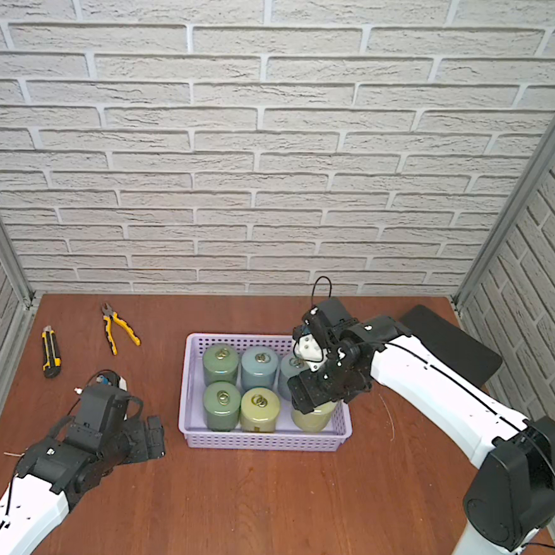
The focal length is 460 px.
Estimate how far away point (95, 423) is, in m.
0.59
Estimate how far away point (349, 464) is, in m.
0.94
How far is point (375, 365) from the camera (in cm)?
59.9
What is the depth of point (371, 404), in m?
1.02
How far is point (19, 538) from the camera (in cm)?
47.4
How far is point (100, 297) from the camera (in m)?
1.23
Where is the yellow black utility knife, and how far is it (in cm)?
(52, 364), 106.8 cm
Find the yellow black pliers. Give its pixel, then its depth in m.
(110, 316), 1.164 m
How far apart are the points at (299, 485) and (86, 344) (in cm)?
60.1
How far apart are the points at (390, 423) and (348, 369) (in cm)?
43.2
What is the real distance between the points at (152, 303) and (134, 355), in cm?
17.5
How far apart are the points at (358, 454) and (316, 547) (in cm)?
21.1
